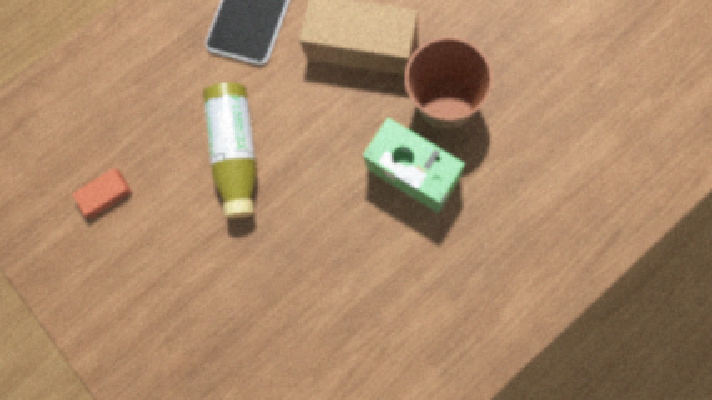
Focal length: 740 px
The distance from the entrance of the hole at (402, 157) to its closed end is 2.1 cm.
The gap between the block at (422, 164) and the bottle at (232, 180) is 11.5 cm.
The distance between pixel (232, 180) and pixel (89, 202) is 15.9 cm.
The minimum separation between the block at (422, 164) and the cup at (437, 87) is 2.2 cm.
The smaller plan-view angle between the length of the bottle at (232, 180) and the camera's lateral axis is 81°.
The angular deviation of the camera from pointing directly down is 11°.
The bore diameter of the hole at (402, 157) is 2.3 cm.
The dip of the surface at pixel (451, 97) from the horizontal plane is 0°.
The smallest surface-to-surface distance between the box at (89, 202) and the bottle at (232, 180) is 9.3 cm.
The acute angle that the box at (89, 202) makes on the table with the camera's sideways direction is 33°.
